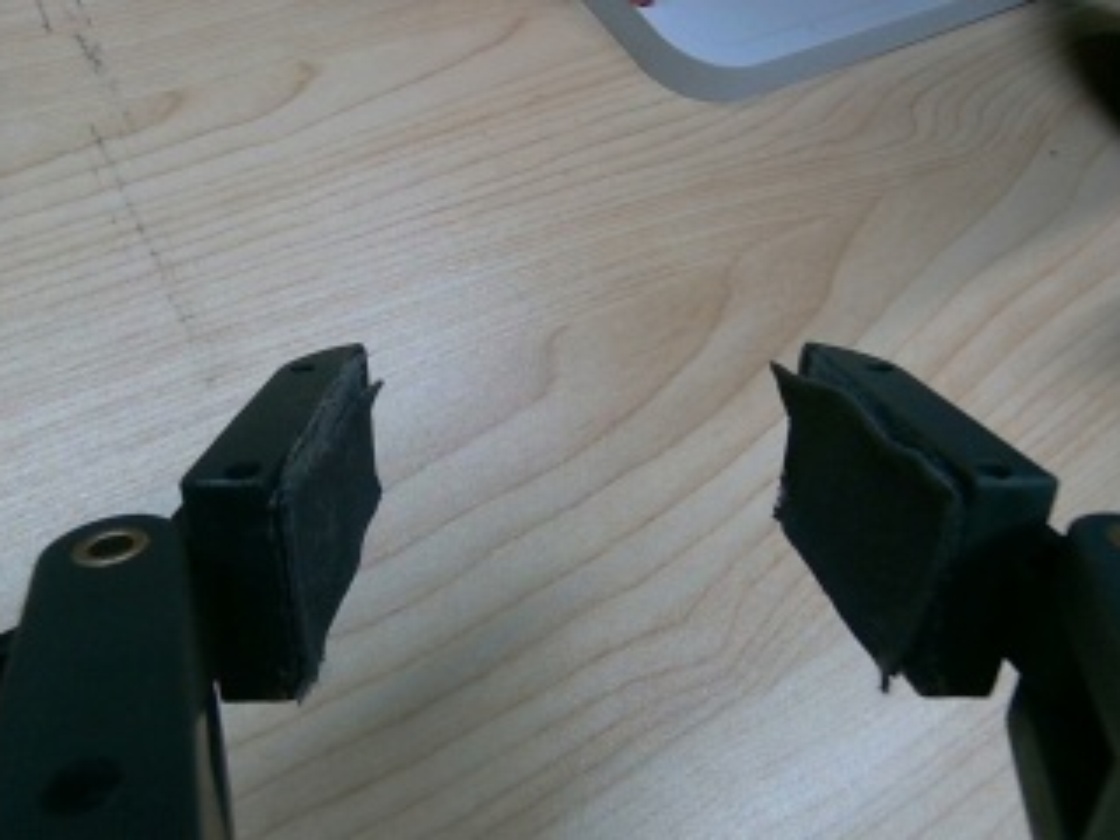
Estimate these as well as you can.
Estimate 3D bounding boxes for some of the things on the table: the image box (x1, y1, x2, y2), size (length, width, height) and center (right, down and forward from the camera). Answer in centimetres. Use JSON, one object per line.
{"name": "black plastic object", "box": [774, 343, 1057, 696], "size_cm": [5.0, 1.1, 7.2], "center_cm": [4.0, 1.8, 11.8]}

